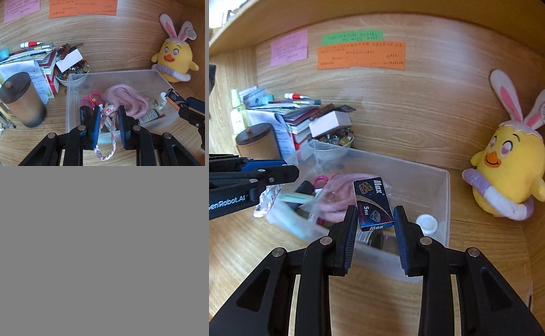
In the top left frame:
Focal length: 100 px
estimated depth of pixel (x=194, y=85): 302 mm
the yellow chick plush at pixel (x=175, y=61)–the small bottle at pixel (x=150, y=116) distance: 236 mm
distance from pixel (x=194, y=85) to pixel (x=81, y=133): 470 mm
